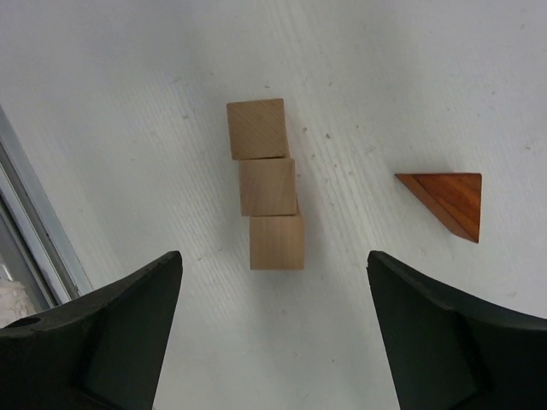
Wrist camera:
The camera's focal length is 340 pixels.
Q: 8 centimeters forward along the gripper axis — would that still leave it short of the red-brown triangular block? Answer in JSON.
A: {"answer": false}
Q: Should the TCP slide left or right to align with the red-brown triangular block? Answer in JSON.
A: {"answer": "right"}
